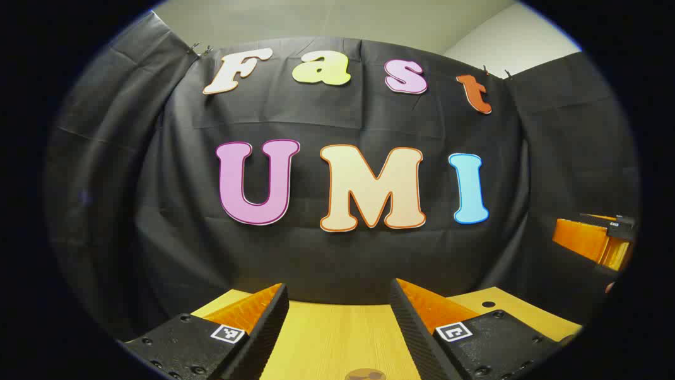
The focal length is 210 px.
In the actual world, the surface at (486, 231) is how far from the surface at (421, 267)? 297 millimeters
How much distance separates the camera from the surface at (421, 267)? 594 millimeters
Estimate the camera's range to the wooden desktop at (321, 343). 411 millimeters
